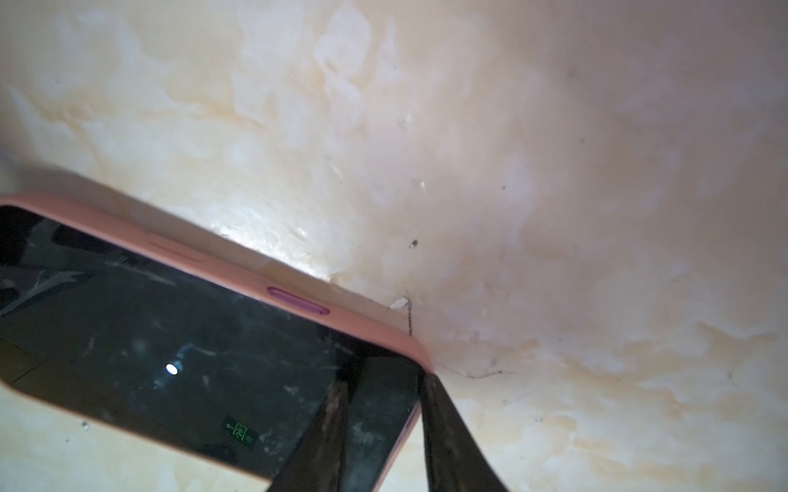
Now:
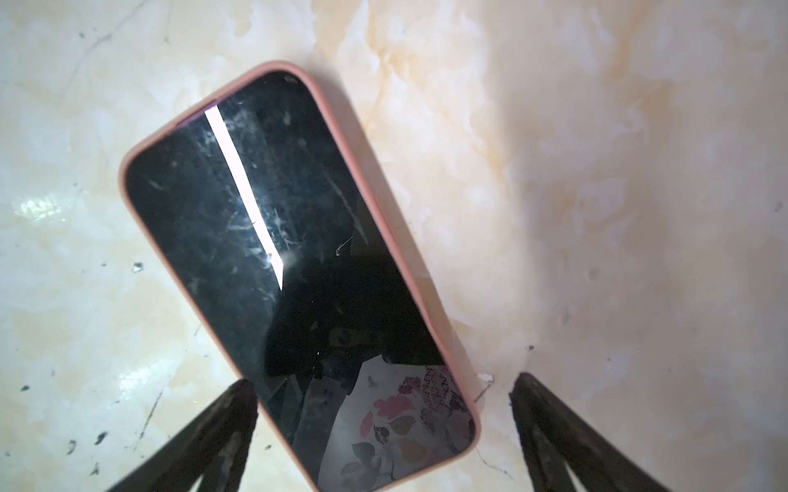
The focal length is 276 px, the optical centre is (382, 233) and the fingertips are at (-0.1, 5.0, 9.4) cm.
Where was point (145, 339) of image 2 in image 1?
[138, 471]
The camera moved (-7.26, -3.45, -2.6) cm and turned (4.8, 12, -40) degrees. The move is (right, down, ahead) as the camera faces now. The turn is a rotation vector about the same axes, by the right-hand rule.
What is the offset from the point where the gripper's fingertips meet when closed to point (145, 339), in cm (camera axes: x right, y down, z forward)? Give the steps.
Match in image 1: (138, 471)
Lens distortion: small
Without the rotation = (138, 471) rotated by (-4.8, -12, 40) degrees = (-174, 270)
Disparity in x = -174 - 145 = -319 px
Pixels from centre = -174 - 382 = -556 px
Depth = (focal length * move right - pixels from centre * move ahead) / disparity = (276 * (-7.26) - (-556) * (-2.6)) / (-319) = (-2003.76 - 1445.6) / (-319) = -3449.36 / (-319) = 10.8 cm
Right of the camera ≈ -9.2 cm
Down from the camera ≈ 3.9 cm
From the fingertips = (right, down, depth) - fingertips = (-9.2, 3.9, 10.8) - (-0.1, 5.0, 9.4) = (-9.1, -1.1, 1.4) cm
Is that point where the fingertips would close? no
